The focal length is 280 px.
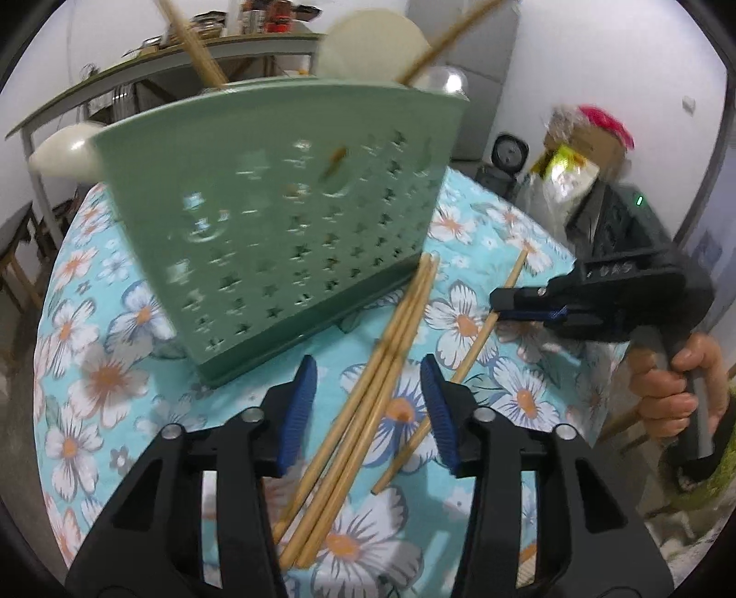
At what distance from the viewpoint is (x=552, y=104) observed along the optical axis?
1.390 metres

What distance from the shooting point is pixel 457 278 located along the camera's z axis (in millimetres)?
228

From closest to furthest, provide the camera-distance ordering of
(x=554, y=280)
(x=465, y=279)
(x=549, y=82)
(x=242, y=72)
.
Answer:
(x=554, y=280), (x=465, y=279), (x=242, y=72), (x=549, y=82)

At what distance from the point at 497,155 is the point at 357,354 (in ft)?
6.141

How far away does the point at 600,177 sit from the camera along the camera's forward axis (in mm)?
1110

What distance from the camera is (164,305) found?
9.4cm

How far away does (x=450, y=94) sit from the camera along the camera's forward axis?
122 millimetres

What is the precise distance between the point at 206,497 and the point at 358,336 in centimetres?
13.2

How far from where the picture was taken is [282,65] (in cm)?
134.0

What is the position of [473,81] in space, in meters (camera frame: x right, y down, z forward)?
(0.737, -1.501, 1.497)

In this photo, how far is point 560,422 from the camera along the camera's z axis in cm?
14.5

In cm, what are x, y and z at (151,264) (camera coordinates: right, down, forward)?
(-7.9, -1.0, 8.0)

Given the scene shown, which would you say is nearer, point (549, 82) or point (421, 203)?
point (421, 203)

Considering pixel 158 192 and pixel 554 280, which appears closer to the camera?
pixel 158 192

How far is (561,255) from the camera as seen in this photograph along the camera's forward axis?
0.290 metres

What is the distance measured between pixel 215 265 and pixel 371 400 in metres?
0.103

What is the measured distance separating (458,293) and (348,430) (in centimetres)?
13.6

